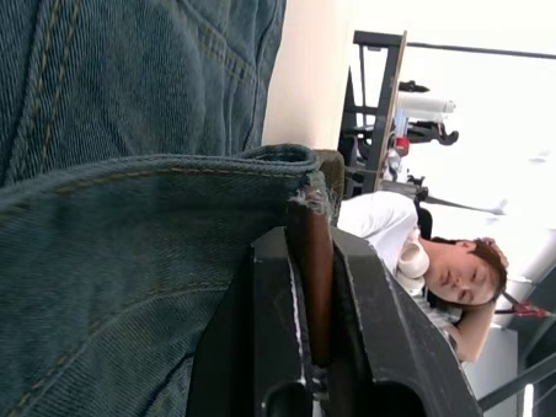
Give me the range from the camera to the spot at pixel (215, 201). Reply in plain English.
I'd say 9.7 cm.
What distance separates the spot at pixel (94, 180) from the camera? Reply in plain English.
Estimated at 8.2 cm.
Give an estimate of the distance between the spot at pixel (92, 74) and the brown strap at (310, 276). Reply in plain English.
About 7.2 cm, straight-line.
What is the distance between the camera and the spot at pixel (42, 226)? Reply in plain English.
The depth is 8.1 cm.
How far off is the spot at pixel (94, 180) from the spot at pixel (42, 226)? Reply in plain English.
Best guess: 1.2 cm.
